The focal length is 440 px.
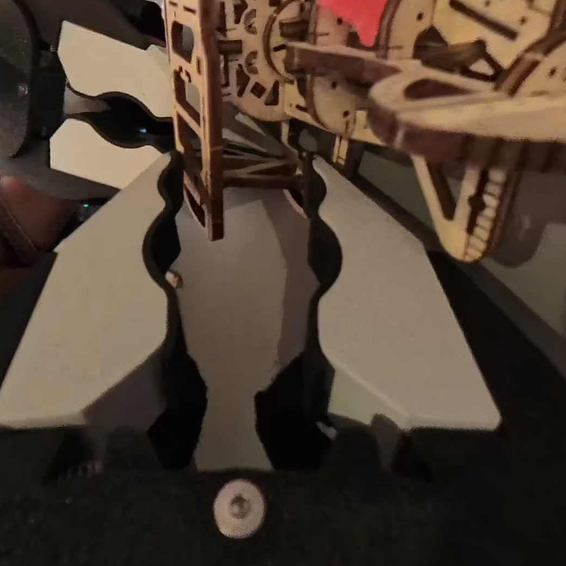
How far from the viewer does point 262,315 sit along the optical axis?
20.5 centimetres

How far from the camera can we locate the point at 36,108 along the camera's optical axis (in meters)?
0.17

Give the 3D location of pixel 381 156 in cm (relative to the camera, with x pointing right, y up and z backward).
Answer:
(3.0, 4.0, -13.3)

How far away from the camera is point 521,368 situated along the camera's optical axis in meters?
0.08

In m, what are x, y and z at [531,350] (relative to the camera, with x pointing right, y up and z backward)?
(0.040, -0.010, -0.079)

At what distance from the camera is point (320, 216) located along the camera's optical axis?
104 millimetres

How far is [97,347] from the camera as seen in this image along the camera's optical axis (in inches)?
2.89

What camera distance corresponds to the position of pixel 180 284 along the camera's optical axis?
29.0cm

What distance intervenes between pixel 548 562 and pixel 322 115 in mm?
89

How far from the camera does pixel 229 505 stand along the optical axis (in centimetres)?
5.7

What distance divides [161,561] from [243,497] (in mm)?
11

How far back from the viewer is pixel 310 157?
129 mm

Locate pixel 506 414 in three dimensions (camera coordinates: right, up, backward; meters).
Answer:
(0.031, -0.017, -0.070)

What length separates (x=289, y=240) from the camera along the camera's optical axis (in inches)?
7.06
